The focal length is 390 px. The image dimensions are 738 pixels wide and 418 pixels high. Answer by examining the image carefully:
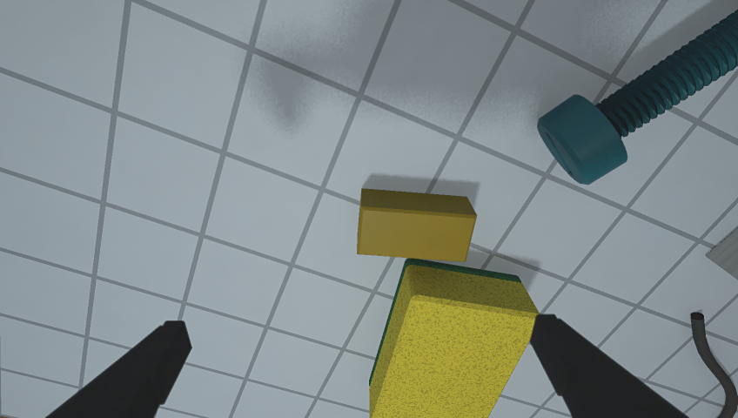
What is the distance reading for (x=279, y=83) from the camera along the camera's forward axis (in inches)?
7.22

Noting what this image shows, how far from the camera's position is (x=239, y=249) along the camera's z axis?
22.6cm

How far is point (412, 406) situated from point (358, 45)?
0.205 meters

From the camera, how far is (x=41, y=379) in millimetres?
274

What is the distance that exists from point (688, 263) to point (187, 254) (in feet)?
0.981

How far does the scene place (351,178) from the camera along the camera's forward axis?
0.677ft

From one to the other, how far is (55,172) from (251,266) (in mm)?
112

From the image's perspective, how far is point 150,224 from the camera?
8.57 inches

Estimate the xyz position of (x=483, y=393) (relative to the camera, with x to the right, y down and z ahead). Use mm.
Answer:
(68, 110, 231)

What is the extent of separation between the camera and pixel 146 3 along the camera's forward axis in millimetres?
168

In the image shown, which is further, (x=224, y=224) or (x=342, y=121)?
(x=224, y=224)

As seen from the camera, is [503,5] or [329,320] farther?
[329,320]

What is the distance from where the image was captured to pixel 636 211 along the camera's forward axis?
217 millimetres

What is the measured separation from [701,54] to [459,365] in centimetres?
18.4

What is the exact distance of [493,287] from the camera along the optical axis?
0.219 meters

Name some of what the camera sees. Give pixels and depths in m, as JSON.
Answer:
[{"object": "sponge", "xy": [449, 341], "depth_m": 0.212}, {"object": "block", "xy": [414, 225], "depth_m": 0.192}, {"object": "bolt", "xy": [634, 104], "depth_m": 0.164}]

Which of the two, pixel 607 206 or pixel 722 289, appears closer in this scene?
pixel 607 206

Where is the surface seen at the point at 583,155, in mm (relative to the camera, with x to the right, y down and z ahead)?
(89, -22, 162)
